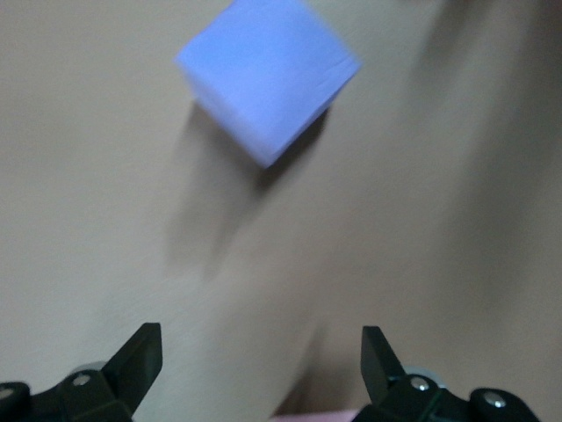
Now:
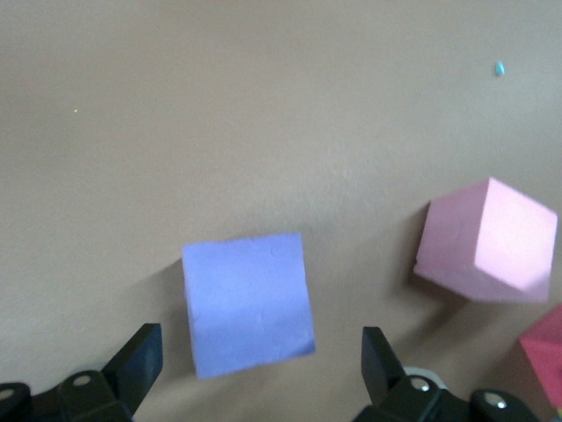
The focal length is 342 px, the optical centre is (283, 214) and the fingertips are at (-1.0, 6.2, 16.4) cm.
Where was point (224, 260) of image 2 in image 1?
[222, 40]
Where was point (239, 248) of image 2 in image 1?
[225, 22]
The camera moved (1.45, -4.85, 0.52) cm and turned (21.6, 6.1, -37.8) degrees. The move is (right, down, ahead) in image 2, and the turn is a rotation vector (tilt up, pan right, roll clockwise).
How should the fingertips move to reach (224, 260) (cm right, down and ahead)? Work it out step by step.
Same point in image 1: (222, 40)
Lens distortion: small
Corrected for the turn = (222, 40) rotated by (-21.6, -6.1, 37.8) degrees = (264, 162)
Parallax in y = 162 - 260 = -98 px
Pixels from centre = 162 - 214 = -52 px
Depth = (focal length × move down - pixels from centre × move ahead) / parallax = (342 × (-4.85) - (-52) × 0.52) / (-98) = (-1658.7 - (-27.04)) / (-98) = -1631.66 / (-98) = 16.6 cm
Right of the camera = (x - centre x) × depth / focal length = (224 - 283) × 16.6 / 342 = -2.9 cm
Down from the camera = (y - centre y) × depth / focal length = (260 - 214) × 16.6 / 342 = 2.2 cm
From the fingertips = (right, down, depth) - fingertips = (-2.9, 2.2, 16.6) - (-1.0, 6.2, 16.4) = (-1.9, -4.0, 0.2) cm
Between the fingers? no
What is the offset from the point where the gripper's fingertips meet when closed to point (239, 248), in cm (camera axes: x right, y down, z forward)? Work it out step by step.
Same point in image 1: (225, 22)
Lens distortion: small
Corrected for the turn = (225, 22) rotated by (-21.6, -6.1, 37.8) degrees = (276, 153)
Parallax in y = 153 - 248 = -95 px
Pixels from centre = 153 - 214 = -61 px
Depth = (focal length × move down - pixels from centre × move ahead) / parallax = (342 × (-4.85) - (-61) × 0.52) / (-95) = (-1658.7 - (-31.72)) / (-95) = -1626.98 / (-95) = 17.1 cm
Right of the camera = (x - centre x) × depth / focal length = (239 - 283) × 17.1 / 342 = -2.2 cm
Down from the camera = (y - centre y) × depth / focal length = (248 - 214) × 17.1 / 342 = 1.7 cm
From the fingertips = (right, down, depth) - fingertips = (-2.2, 1.7, 17.1) - (-1.0, 6.2, 16.4) = (-1.2, -4.5, 0.7) cm
Between the fingers? no
